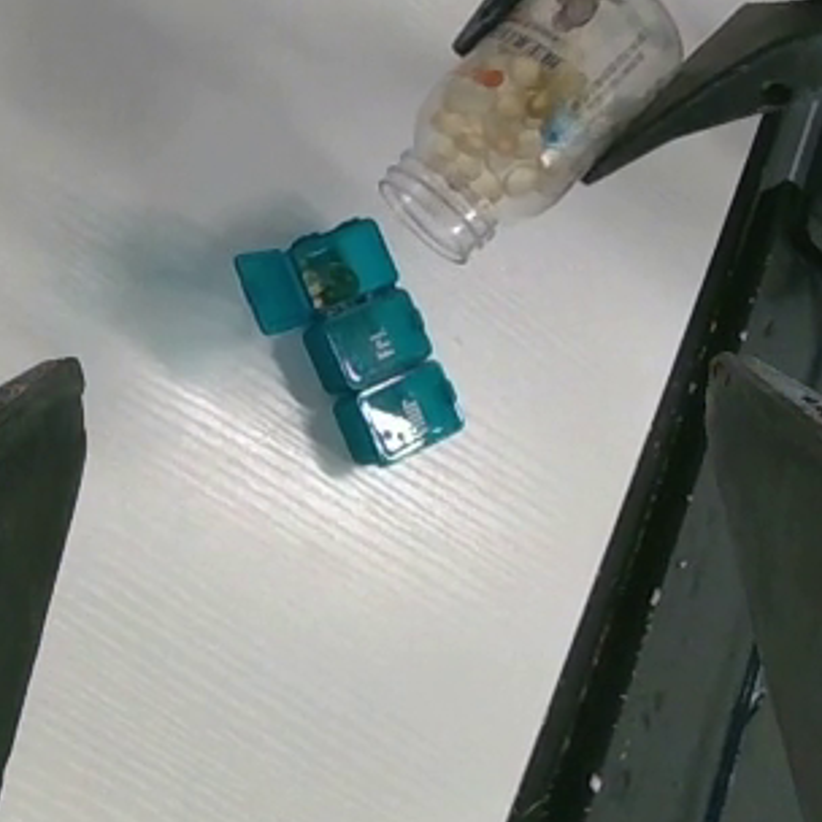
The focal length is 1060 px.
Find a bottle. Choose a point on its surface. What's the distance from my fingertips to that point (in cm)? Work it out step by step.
Where the fingertips would meet: at (396, 383), depth ≈ 14.9 cm
Bottle: at (523, 114), depth ≈ 29.8 cm
Forward = object depth - fingertip depth = 29.8 - 14.9 = 14.9 cm
Right of the fingertips ≈ 3.4 cm
Down from the fingertips ≈ -5.8 cm
Straight-line distance = √(forward² + right² + down²) = √(14.9² + 3.4² + (-5.8)²) = 16.3 cm
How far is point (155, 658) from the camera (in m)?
0.341
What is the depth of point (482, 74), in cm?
30.3
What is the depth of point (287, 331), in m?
0.394
